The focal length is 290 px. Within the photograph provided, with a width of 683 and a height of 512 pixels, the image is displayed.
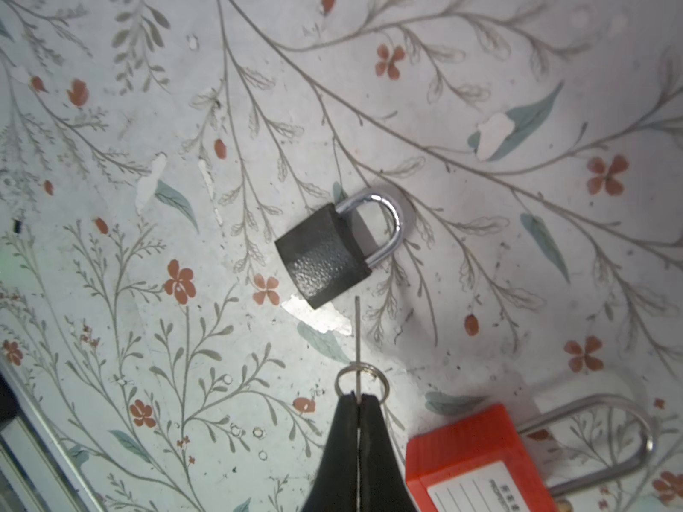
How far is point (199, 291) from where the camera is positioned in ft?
0.48

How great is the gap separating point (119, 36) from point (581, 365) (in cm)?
23.7

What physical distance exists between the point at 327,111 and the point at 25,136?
164mm

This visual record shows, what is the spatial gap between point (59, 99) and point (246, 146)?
104mm

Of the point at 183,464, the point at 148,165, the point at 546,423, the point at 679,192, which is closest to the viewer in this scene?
the point at 679,192

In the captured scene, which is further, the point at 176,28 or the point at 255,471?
the point at 255,471

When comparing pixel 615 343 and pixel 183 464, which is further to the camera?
pixel 183 464

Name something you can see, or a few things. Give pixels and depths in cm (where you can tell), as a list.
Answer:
- floral table [574, 132]: 9.5 cm
- small key ring [363, 380]
- black padlock [329, 261]: 11.3 cm
- orange padlock [476, 461]: 10.3 cm

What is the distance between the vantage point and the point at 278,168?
4.94 inches

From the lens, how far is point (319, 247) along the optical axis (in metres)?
0.11

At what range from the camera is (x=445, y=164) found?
10.7 centimetres

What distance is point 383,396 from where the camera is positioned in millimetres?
129

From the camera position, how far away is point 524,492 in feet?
0.33

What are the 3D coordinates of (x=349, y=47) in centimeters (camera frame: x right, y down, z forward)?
(0.3, -7.6, 11.0)

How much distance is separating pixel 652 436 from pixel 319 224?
0.15 m

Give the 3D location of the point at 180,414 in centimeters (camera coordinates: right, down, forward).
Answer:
(-8.5, 7.8, 16.1)

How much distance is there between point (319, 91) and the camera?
0.12 m

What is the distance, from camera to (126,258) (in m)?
0.15
